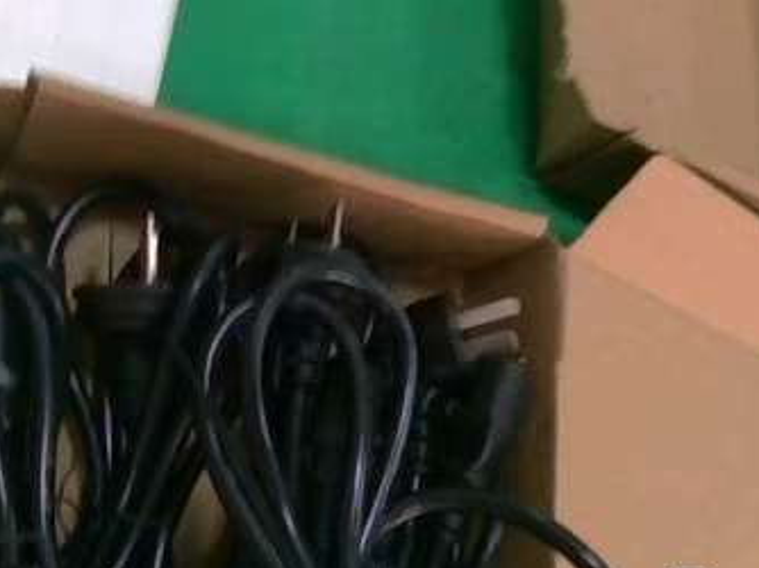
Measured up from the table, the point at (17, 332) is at 2.9cm.
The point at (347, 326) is 6.0cm above the table.
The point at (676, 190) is 6.0cm above the table.
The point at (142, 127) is 5.2cm above the table.
